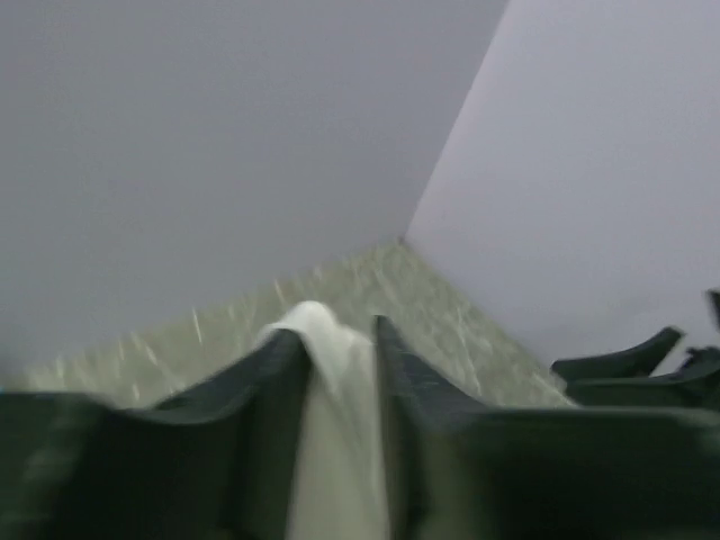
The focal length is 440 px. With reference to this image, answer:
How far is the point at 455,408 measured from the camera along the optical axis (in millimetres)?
74

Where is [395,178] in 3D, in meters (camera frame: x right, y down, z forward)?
(0.069, -0.176, 0.820)

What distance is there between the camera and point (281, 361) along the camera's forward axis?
0.100 meters

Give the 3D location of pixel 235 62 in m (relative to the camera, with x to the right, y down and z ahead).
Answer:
(-0.131, -0.224, 0.465)

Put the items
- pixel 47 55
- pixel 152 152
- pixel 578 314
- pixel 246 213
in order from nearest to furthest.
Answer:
pixel 47 55 < pixel 152 152 < pixel 246 213 < pixel 578 314

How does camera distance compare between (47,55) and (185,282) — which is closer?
(47,55)

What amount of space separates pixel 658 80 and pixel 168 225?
2.255ft

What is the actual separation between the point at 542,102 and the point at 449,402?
0.764 metres

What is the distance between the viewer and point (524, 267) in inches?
32.28

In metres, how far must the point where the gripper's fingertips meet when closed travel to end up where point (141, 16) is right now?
0.381

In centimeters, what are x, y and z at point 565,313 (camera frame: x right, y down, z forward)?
(37.2, 7.3, 78.8)

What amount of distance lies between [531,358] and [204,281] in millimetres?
597

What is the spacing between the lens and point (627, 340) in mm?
726

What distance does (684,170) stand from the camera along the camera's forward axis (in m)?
0.611

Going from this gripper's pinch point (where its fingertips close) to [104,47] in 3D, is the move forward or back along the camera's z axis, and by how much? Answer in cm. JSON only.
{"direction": "forward", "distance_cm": 22.8}

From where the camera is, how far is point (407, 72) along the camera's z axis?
65.5cm

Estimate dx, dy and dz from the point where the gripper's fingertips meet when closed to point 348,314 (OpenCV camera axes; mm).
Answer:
(-12, 54, 615)

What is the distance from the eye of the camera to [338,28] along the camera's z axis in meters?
0.522

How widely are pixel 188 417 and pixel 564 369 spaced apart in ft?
1.432

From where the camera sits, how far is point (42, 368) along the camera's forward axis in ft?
1.754

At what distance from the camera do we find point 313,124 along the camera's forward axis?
597 mm

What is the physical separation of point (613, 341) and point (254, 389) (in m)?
0.804

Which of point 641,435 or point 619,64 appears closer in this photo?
point 641,435

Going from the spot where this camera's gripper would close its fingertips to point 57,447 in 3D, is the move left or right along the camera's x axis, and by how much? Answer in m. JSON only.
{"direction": "left", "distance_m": 0.016}

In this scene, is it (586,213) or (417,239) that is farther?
(417,239)

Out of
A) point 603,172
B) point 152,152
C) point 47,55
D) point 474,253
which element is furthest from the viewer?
point 474,253

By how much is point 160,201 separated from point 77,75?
164 mm
